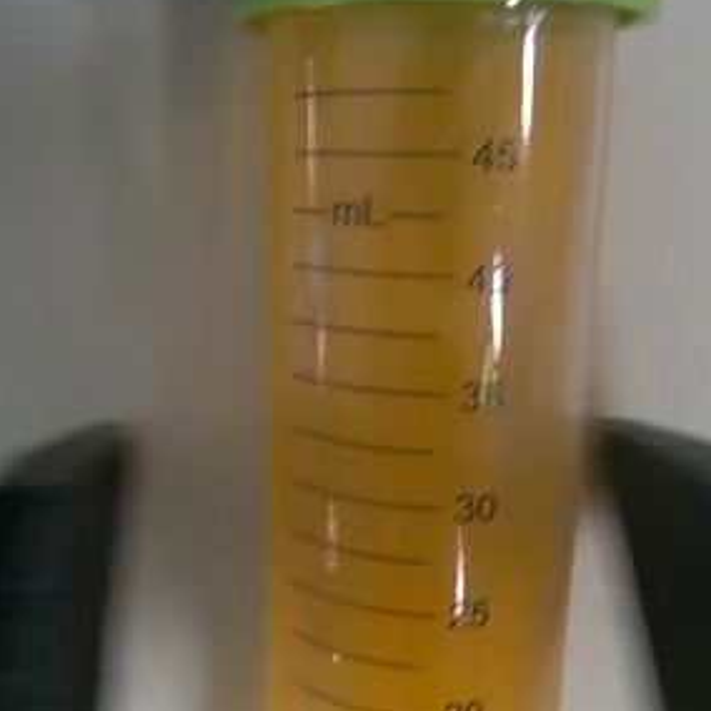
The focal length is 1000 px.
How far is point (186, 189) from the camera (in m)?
0.106
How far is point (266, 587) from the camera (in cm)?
11.3
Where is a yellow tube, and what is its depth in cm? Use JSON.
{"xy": [431, 126], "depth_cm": 8.3}
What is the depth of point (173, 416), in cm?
11.0
